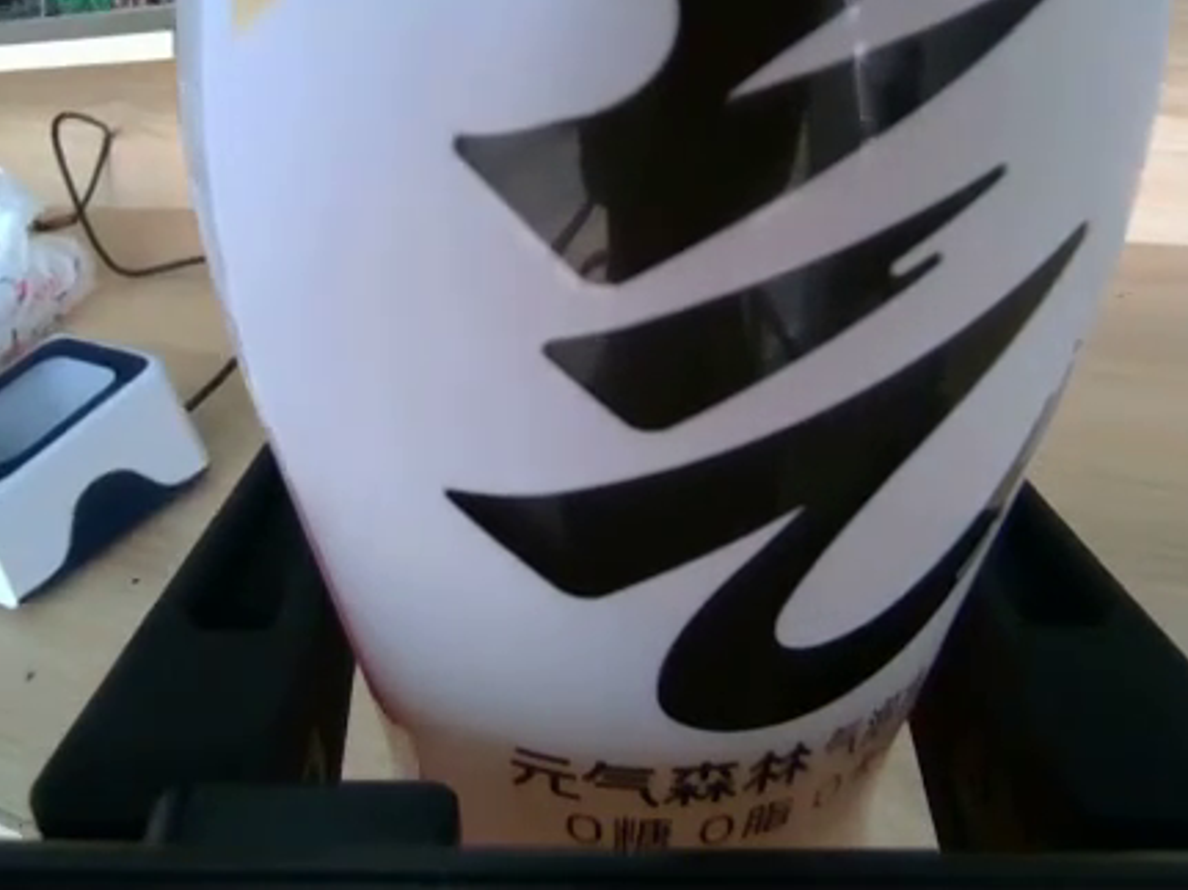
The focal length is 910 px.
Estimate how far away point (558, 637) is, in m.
0.071
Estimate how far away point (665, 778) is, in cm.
7.9
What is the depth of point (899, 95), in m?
0.051
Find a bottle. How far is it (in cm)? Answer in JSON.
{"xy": [665, 169], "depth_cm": 5.2}
